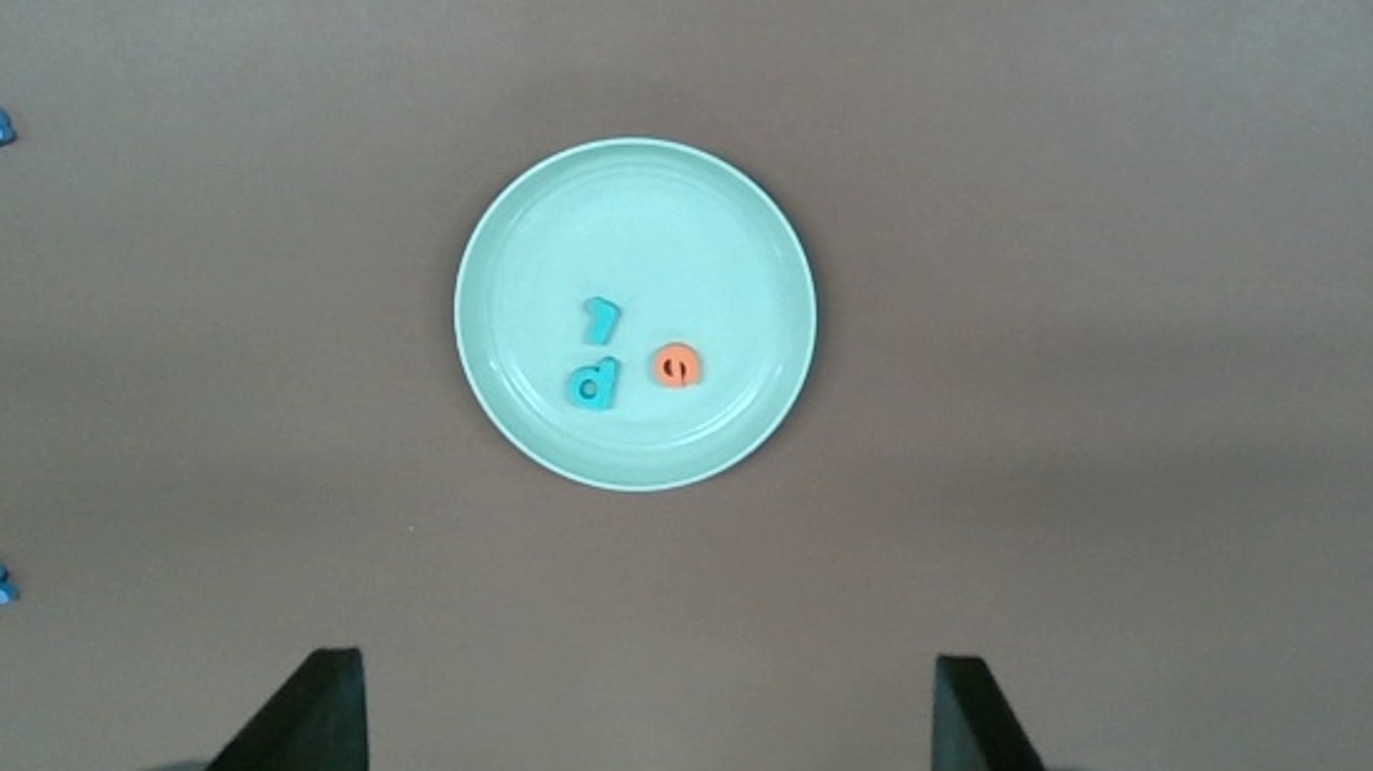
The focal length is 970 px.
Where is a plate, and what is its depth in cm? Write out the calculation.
Pixel: (635, 295)
Opposite edges: (455, 314), (815, 314)
Apparent span = 815 - 455 = 360 px
Physical span ≈ 19.8 cm
Distance = focal length · physical span / apparent span = 970 · 19.8 / 360 = 53.4 cm
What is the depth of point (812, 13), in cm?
52.0
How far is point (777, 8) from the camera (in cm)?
52.0
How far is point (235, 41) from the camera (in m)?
0.524
